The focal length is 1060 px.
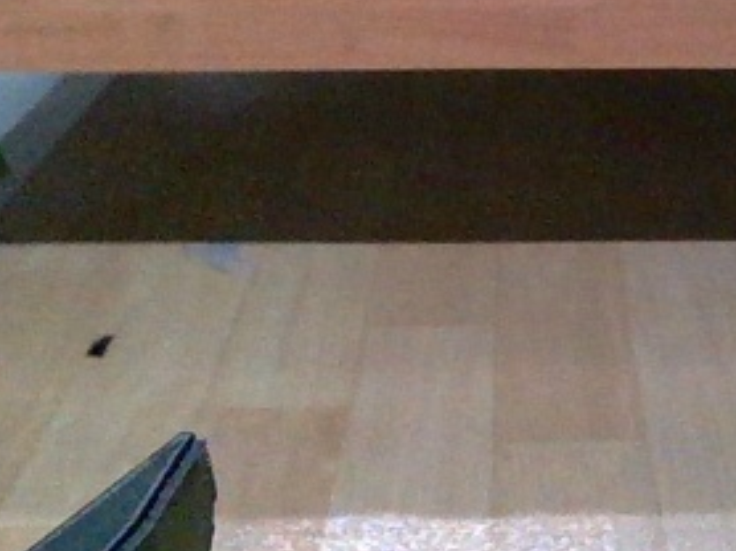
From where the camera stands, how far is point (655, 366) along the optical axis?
978mm

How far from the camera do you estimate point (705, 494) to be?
2.763 ft

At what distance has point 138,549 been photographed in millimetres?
90

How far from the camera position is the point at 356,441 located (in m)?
0.947

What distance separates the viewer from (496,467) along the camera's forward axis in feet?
2.952

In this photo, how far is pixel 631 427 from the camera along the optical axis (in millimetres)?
918

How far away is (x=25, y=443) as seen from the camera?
0.988 metres

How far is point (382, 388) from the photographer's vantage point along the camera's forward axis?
0.999 metres

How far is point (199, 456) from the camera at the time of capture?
104 millimetres
